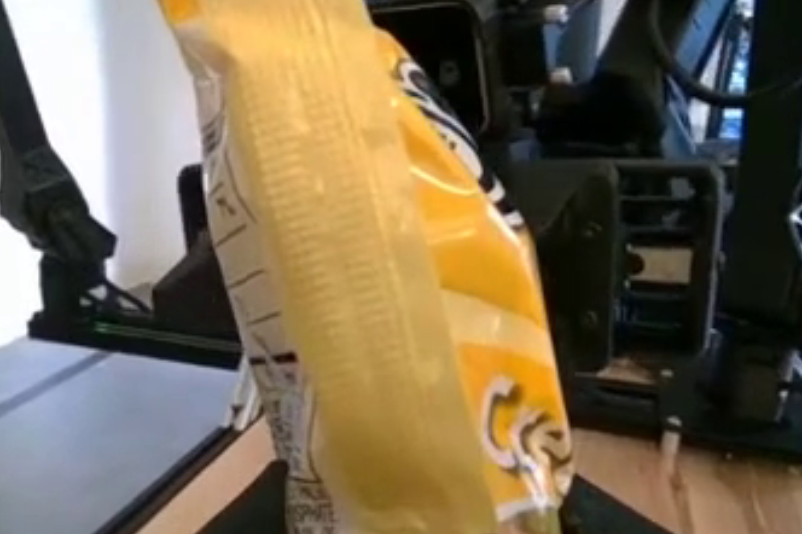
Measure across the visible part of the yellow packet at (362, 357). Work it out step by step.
Real span ≈ 3.3 cm
Edges: (253, 377), (546, 325)
Span in the image = sqrt((546 - 253)^2 + (377 - 325)^2) = 298 px
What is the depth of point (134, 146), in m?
3.663
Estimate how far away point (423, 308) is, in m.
0.075
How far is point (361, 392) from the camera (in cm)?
7.6
